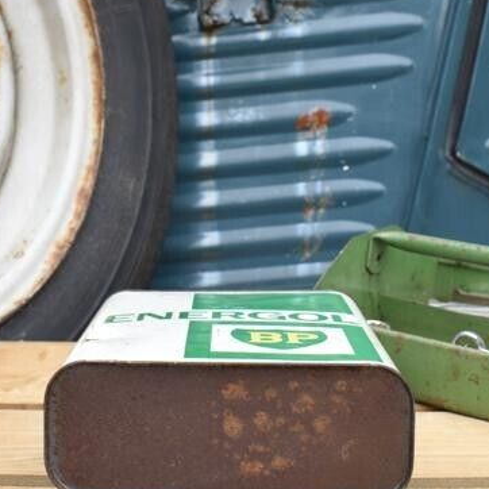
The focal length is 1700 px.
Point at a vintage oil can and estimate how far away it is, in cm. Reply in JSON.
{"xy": [228, 412], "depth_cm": 99.3}
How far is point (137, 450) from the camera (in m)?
1.00
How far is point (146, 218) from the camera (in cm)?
144.3
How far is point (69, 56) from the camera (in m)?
1.46
